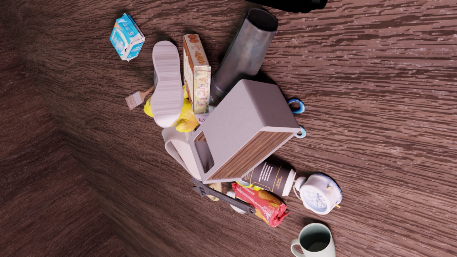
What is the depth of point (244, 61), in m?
0.648
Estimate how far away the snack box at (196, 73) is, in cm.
81.9
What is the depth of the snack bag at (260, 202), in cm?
93.5
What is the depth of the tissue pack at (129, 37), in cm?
102.6
